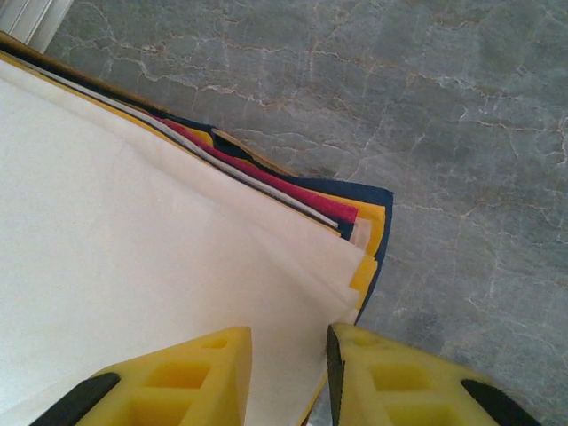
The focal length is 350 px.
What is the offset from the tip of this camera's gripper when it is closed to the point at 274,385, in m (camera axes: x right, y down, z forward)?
(-0.003, 0.014, 0.004)

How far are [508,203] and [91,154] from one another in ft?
0.57

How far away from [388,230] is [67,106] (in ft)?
0.39

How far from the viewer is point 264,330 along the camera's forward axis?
0.10 metres

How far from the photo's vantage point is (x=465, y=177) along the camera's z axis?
0.16 m

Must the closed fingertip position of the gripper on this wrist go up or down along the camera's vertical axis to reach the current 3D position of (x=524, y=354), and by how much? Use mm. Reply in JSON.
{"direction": "down", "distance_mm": 31}

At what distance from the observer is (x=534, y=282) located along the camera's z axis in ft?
0.52

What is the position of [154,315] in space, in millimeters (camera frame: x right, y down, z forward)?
(-40, 33, 112)

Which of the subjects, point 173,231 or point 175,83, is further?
point 175,83

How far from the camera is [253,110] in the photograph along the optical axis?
161mm

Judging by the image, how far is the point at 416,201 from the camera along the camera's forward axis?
15.9 centimetres

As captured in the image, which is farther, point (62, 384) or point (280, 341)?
point (62, 384)

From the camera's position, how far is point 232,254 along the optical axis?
97 mm

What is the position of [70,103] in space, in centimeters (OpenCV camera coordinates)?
(-7.6, -4.0, 12.5)

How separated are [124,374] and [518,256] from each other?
0.17 m

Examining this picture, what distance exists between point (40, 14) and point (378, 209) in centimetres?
18.4

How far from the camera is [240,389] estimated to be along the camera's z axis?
8.8 centimetres

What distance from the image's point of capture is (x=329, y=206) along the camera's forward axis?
96mm

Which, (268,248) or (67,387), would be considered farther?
(67,387)

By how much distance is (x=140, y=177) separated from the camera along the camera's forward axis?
11.1 cm

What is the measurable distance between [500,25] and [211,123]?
135mm

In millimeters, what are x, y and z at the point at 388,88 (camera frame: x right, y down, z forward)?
(49, -57, 156)

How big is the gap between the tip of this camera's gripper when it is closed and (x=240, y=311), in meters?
0.01

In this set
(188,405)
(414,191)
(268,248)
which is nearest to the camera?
(188,405)

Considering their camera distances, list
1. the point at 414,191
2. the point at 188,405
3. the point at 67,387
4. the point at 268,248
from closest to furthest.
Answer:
the point at 188,405 < the point at 268,248 < the point at 67,387 < the point at 414,191

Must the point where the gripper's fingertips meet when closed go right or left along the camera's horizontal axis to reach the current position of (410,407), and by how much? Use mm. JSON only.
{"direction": "right", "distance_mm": 21}

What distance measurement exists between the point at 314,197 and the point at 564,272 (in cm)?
13.7
